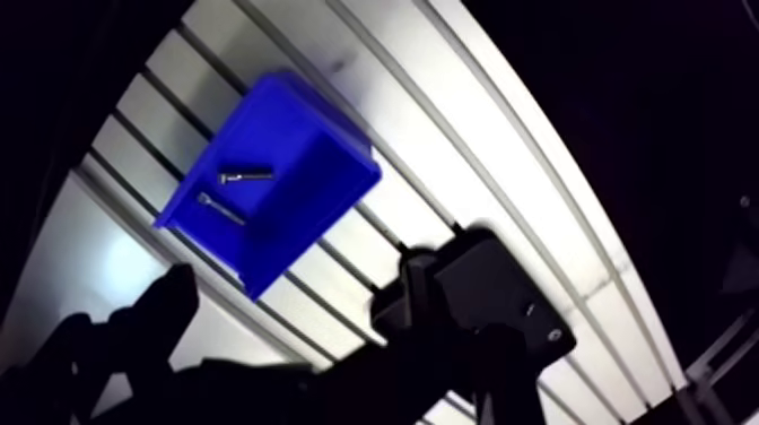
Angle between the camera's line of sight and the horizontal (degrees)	63
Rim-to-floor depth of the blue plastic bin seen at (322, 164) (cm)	7.2
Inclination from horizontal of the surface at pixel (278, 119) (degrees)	2
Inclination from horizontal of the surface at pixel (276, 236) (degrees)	76
